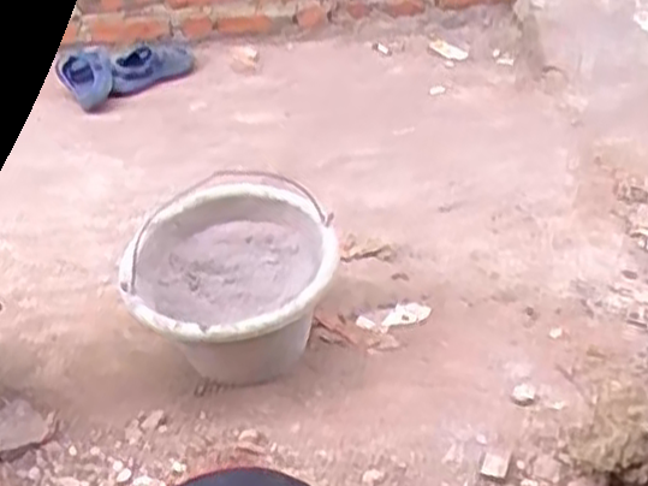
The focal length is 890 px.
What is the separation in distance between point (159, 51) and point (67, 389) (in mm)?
783

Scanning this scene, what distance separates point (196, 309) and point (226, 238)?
113mm

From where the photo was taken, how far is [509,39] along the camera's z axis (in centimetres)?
189.4

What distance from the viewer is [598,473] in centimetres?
95.2

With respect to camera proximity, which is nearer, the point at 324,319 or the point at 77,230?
the point at 324,319

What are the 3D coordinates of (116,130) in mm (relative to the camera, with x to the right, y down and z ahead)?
(-363, -196, 1545)

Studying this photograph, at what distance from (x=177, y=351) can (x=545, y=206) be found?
58.0 cm

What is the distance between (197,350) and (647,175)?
0.757m

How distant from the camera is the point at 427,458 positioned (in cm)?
102.0

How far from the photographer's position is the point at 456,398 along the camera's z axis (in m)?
1.078

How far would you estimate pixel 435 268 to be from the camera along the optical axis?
1.282 m

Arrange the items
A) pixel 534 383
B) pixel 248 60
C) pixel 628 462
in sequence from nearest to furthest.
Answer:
pixel 628 462 → pixel 534 383 → pixel 248 60

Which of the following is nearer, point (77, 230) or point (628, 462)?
point (628, 462)

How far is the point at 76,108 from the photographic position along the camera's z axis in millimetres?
1599

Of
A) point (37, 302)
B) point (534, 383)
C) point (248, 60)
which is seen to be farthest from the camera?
point (248, 60)

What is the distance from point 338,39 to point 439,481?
102.7cm

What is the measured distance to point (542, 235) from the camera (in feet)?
4.218

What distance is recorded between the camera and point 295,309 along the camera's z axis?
1015 mm

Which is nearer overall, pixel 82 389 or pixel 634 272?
pixel 82 389

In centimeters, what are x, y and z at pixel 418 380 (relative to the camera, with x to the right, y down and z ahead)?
(11.8, 17.2, 111.4)

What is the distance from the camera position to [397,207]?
1403 millimetres

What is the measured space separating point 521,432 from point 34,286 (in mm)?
700

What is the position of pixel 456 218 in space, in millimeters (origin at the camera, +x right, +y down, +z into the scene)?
(201, -38, 1360)
